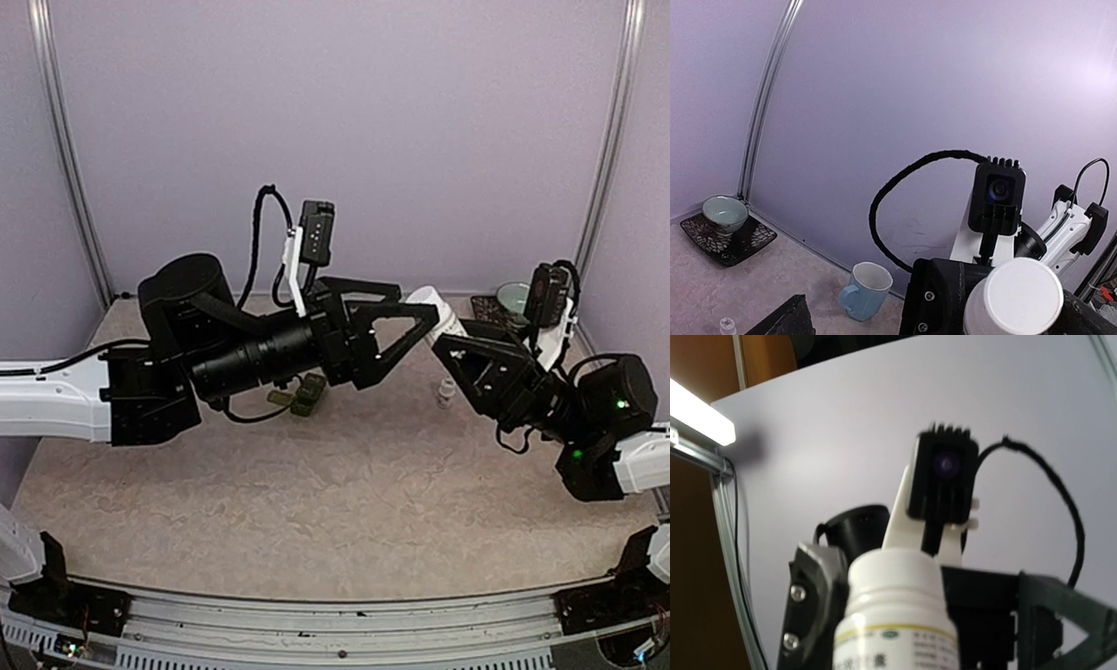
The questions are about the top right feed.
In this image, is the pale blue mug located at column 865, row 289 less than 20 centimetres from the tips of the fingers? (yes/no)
No
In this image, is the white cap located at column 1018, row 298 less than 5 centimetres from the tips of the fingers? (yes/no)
Yes
